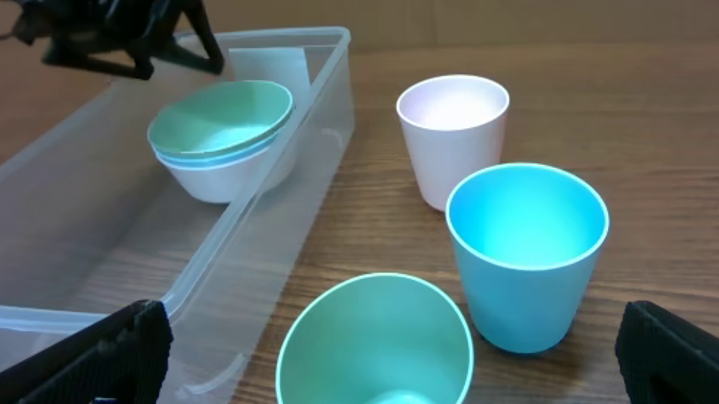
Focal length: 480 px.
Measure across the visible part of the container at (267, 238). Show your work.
Real size ≈ 19.8 cm
Edge pixels: (34, 142), (295, 260)
Apparent size = √((295 - 34)² + (260 - 142)²) = 286 px
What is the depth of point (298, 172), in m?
0.315
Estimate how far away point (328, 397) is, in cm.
21.5
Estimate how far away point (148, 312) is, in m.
0.089
